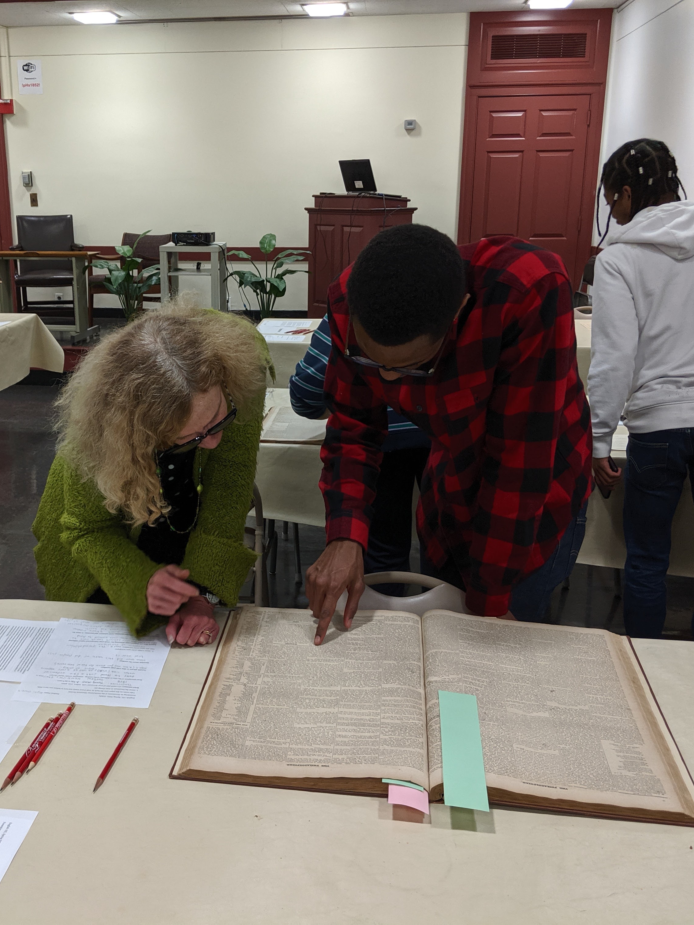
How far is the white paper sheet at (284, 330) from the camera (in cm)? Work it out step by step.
Edges: (256, 327), (315, 328)
Physical size across the line of sight ≈ 29.2 cm
Apparent size = √((315 − 256)² + (328 − 327)²) = 59 px
Focal length ≈ 800 px
Depth = focal length × physical size ÷ apparent size = 800 × 29.2 ÷ 59 = 395.9 cm
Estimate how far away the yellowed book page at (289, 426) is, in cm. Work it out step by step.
Edges: (265, 422), (326, 425)
Physical size across the line of sight ≈ 18.7 cm
Apparent size = √((326 − 265)² + (425 − 422)²) = 61 px
Depth = focal length × physical size ÷ apparent size = 800 × 18.7 ÷ 61 = 245.2 cm
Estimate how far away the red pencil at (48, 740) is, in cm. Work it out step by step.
Edges: (72, 702), (25, 772)
Physical size across the line of sight ≈ 10.9 cm
Apparent size = √((72 − 25)² + (772 − 702)²) = 84 px
Depth = focal length × physical size ÷ apparent size = 800 × 10.9 ÷ 84 = 103.8 cm
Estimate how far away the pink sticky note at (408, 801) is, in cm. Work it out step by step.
Edges: (388, 792), (429, 803)
Physical size across the line of sight ≈ 4.7 cm
Apparent size = √((429 − 388)² + (803 − 792)²) = 42 px
Depth = focal length × physical size ÷ apparent size = 800 × 4.7 ÷ 42 = 89.5 cm
